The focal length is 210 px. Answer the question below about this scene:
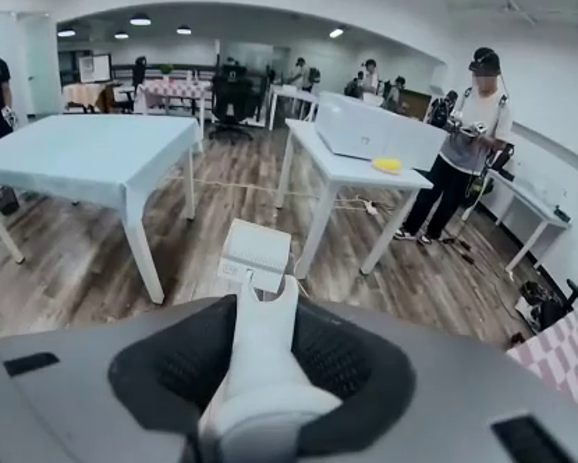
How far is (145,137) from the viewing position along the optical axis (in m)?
0.745

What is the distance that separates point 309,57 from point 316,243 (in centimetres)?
533.4

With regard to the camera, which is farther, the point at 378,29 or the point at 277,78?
the point at 277,78

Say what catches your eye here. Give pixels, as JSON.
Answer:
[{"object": "white box", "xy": [256, 247]}, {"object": "handle", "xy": [262, 357]}]

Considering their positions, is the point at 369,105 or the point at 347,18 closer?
the point at 369,105

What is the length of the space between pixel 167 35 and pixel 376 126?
236.23 inches

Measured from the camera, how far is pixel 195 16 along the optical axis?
3131mm

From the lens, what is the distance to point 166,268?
1.155 meters

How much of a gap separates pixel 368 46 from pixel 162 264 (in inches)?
246.93

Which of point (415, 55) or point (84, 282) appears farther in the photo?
point (415, 55)

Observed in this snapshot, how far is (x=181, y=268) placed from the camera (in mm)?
1184

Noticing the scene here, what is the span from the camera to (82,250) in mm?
1030

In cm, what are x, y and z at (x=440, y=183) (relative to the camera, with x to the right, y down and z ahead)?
(132.9, -37.0, 161.7)

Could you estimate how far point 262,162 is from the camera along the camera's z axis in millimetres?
2455

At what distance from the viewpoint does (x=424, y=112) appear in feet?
11.952

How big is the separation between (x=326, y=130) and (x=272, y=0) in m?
3.205

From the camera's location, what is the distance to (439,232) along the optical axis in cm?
184.9

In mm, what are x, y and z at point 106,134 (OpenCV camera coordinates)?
(-848, -424, 701)
